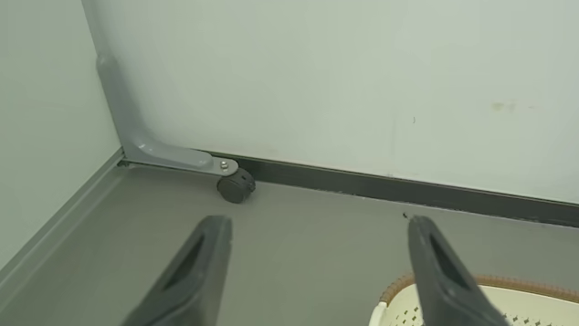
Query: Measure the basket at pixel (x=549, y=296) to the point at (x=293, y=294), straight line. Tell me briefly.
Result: I get 33.4 centimetres.
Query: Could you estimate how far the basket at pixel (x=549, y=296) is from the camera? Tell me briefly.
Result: 45.0 centimetres.
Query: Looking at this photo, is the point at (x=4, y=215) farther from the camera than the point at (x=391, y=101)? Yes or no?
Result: No
